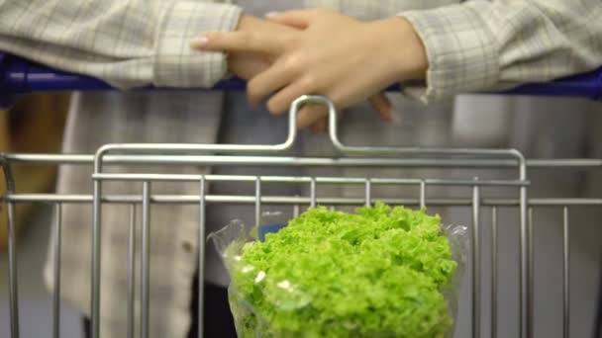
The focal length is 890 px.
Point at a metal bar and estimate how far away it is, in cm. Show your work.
Location: (297, 180)
Endpoints: (92, 177), (526, 183)
Apparent span = sqrt((526 - 92)**2 + (183 - 177)**2) = 434 px
Real span ~ 34.0 cm
Depth = focal length * real span / apparent span = 890 * 34.0 / 434 = 69.7 cm
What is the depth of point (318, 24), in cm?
72.8
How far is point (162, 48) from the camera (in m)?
0.727
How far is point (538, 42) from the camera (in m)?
0.729
